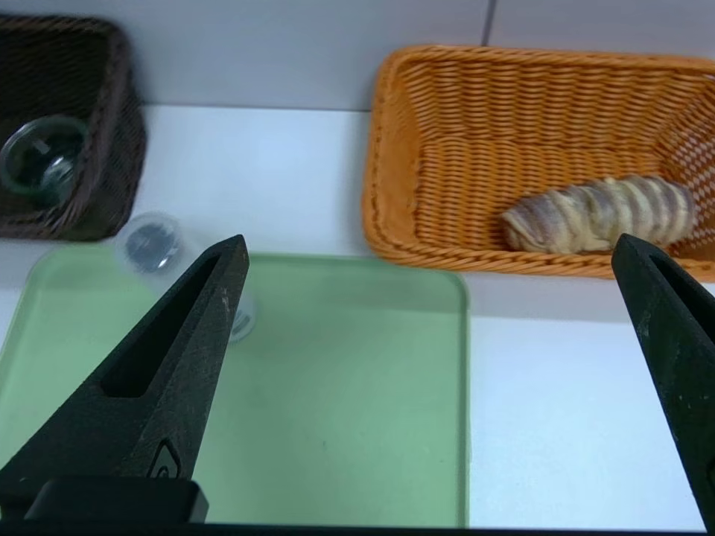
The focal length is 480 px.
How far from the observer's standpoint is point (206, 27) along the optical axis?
415mm

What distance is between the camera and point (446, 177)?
449 millimetres

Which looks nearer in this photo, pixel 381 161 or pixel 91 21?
pixel 381 161

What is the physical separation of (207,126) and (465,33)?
27.1 centimetres

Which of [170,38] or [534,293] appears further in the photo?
[170,38]

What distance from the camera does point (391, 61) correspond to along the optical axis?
0.402m

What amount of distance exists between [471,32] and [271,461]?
0.375m

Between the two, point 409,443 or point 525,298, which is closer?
point 409,443

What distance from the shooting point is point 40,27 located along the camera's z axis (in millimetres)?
412

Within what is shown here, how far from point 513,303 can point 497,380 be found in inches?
2.64

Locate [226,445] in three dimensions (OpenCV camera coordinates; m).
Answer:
(-0.100, 0.137, 0.378)

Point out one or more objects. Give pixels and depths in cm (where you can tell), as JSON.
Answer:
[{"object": "upright white bottle", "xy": [151, 246], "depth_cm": 27.9}, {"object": "glass jar", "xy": [42, 158]}, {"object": "bread roll", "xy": [599, 212], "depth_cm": 36.2}]

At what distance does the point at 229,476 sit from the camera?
0.369 metres

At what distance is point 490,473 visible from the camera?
35.3cm

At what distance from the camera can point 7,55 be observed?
1.436 feet

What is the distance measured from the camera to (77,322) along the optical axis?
0.429 meters

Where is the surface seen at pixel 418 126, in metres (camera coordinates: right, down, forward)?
(0.057, -0.131, 0.445)

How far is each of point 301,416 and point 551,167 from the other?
31.4 centimetres
